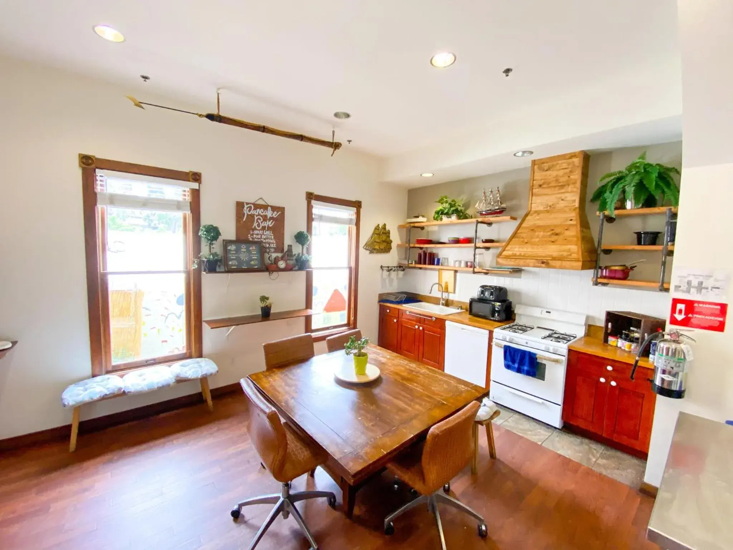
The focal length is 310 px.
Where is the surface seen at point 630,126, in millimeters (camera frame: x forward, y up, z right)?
(2299, 1117, 1985)

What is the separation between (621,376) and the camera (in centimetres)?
251

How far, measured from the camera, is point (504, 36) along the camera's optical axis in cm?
180

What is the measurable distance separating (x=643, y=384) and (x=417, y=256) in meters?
2.93

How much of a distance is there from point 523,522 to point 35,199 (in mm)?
4159

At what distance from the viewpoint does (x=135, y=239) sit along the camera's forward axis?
2832 millimetres

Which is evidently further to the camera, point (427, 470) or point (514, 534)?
point (514, 534)

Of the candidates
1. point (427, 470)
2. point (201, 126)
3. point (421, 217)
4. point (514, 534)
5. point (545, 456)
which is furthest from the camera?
point (421, 217)

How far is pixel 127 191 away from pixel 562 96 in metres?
3.78

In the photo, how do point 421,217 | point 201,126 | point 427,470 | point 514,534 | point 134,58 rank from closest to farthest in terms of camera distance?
point 427,470, point 514,534, point 134,58, point 201,126, point 421,217

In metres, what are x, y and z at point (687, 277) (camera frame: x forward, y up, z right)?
(1.93, -0.02, 2.04)

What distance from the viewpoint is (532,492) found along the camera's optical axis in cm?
216

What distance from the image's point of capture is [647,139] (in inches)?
99.9

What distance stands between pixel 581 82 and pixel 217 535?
12.7 feet

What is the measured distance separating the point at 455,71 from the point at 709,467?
101 inches

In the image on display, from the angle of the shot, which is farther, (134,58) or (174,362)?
(174,362)

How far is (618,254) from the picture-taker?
9.65ft

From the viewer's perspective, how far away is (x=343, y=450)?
1448 mm

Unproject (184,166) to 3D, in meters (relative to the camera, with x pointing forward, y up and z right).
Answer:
(2.94, 1.04, -1.76)

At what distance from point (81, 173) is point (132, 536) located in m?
2.63

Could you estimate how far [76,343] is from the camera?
8.50 ft

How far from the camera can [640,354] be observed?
6.57 feet

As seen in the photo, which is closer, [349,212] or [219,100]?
[219,100]
